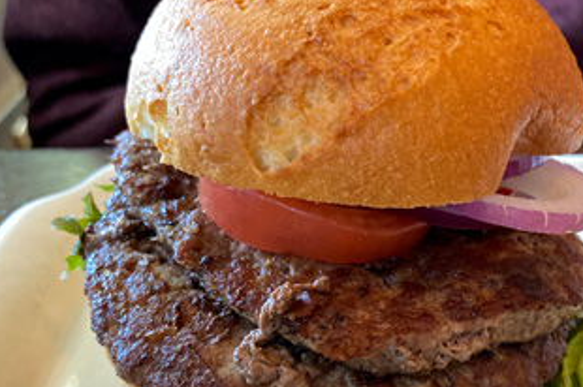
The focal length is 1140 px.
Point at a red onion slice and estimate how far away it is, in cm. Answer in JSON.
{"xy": [533, 203], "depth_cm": 28.1}
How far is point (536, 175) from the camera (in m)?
0.296
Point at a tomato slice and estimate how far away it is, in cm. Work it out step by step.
Position in the image: (309, 226)
Opposite edges: (202, 207), (418, 241)
Apparent size = √((418 - 202)² + (241 - 207)²) = 219 px
Actual size ≈ 5.2 cm
Distance from the camera = focal length × actual size / apparent size = 1140 × 5.2 / 219 = 27.1 cm
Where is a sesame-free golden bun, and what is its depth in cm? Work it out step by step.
Position in the image: (352, 76)
Opposite edges: (134, 64), (582, 87)
Apparent size = √((582 - 134)² + (87 - 64)²) = 449 px
Actual size ≈ 10.2 cm
Distance from the camera = focal length × actual size / apparent size = 1140 × 10.2 / 449 = 25.9 cm
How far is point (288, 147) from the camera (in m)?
0.253
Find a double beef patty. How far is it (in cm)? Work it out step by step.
Position in the image: (326, 325)
Opposite edges: (89, 295), (563, 352)
Apparent size = √((563 - 89)² + (352 - 295)²) = 477 px
Actual size ≈ 11.2 cm
Distance from the camera = focal length × actual size / apparent size = 1140 × 11.2 / 477 = 26.8 cm
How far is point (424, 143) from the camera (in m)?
0.252
